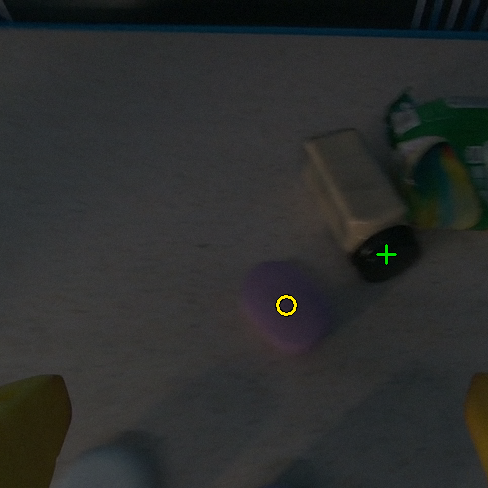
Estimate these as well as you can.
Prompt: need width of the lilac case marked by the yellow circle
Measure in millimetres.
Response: 60 millimetres

